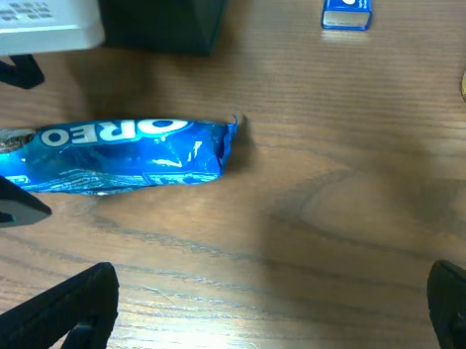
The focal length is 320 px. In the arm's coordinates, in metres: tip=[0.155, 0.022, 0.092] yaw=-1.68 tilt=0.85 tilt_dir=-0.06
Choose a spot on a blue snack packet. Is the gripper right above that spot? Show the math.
Blue snack packet: pixel (103, 156)
Where the gripper would land: (277, 300)
Error right in the image ≈ -0.099 m
Error up in the image ≈ 0.074 m
Image right, in the arm's axes = (cos(yaw), sin(yaw)) = (cos(-1.68), sin(-1.68)) = (-0.109, -0.994)
Image up, in the arm's axes = (-sin(yaw), cos(yaw)) = (0.994, -0.109)
Move = error right × image right + error up × image up = -0.099 × (-0.109, -0.994) + 0.074 × (0.994, -0.109) = (0.084, 0.090) m
Goal = tip + move = (0.155, 0.022) + (0.084, 0.090) = (0.239, 0.112) m
Length of the move = √(0.084² + 0.090²) = 0.123 m
Lined up (within 0.02 m)? 0.123 ≥ 0.02, so no
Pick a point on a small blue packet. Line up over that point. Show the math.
Small blue packet: pixel (346, 14)
Where the gripper would land: (277, 300)
Error right in the image ≈ 0.055 m
Error up in the image ≈ 0.207 m
Image right, in the arm's axes = (cos(yaw), sin(yaw)) = (cos(-1.68), sin(-1.68)) = (-0.109, -0.994)
Image up, in the arm's axes = (-sin(yaw), cos(yaw)) = (0.994, -0.109)
Move = error right × image right + error up × image up = 0.055 × (-0.109, -0.994) + 0.207 × (0.994, -0.109) = (0.200, -0.077) m
Goal = tip + move = (0.155, 0.022) + (0.200, -0.077) = (0.355, -0.055) m
Length of the move = √(0.200² + (-0.077)²) = 0.214 m
Lined up already (within 0.02 m)? 0.214 ≥ 0.02, so no
